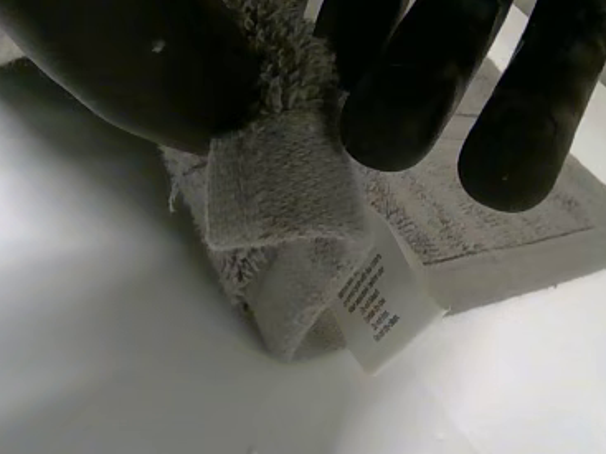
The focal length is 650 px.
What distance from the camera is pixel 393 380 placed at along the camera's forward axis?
0.889ft

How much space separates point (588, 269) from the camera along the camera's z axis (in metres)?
0.39

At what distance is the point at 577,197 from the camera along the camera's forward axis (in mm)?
436

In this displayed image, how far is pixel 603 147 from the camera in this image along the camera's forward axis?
53.2 centimetres

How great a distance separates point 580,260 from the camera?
38.7 centimetres
